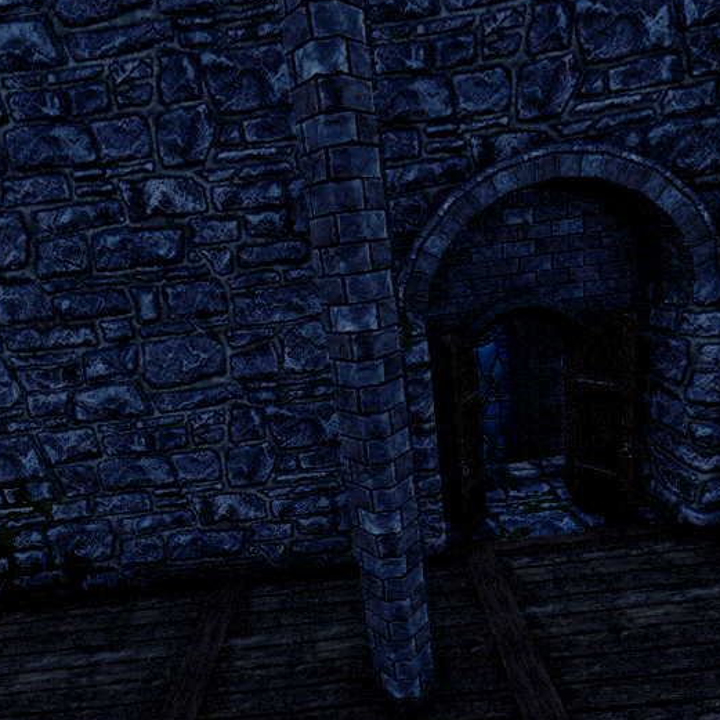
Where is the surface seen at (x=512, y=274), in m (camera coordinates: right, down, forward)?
(1.80, -1.02, 5.23)

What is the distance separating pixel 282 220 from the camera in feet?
14.6

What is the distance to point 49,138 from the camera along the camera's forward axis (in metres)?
4.29

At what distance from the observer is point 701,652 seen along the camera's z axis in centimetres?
377

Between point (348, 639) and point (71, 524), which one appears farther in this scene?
point (71, 524)

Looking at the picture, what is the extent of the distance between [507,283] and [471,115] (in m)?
1.90

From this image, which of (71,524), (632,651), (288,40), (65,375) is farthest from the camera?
(71,524)

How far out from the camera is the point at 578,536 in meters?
5.31

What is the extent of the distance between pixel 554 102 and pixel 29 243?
5.39 meters

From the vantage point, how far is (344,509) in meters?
5.20

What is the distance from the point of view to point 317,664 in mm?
4133

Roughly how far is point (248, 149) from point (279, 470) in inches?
134

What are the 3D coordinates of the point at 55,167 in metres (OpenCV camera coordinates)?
(-2.99, -1.89, 4.35)

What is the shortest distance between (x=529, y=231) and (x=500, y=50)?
185 centimetres

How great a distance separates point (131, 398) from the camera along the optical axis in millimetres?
4897

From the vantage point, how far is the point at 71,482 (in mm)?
5136

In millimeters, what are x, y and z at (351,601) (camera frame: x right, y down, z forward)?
(-90, 2630, 4826)

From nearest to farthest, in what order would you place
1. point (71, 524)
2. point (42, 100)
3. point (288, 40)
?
point (288, 40)
point (42, 100)
point (71, 524)

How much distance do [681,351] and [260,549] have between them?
17.4 feet

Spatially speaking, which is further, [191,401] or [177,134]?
[191,401]

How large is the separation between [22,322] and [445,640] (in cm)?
537

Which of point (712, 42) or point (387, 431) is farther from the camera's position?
point (712, 42)

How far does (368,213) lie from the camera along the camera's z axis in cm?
274
